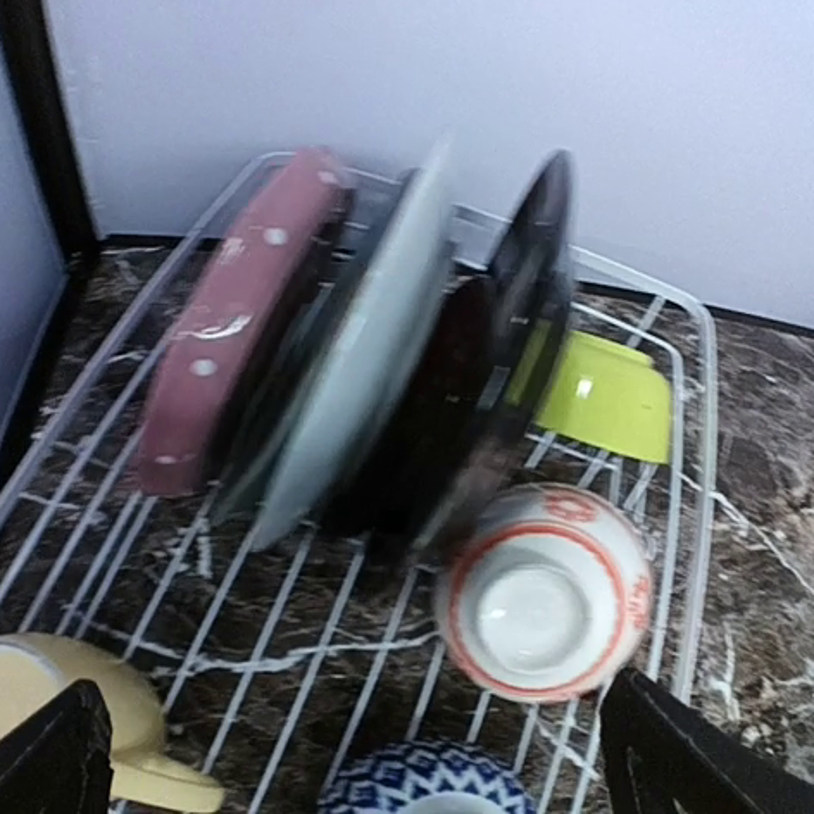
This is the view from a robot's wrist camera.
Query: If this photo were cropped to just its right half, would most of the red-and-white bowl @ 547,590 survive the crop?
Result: yes
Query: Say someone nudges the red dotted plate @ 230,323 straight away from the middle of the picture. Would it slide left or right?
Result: left
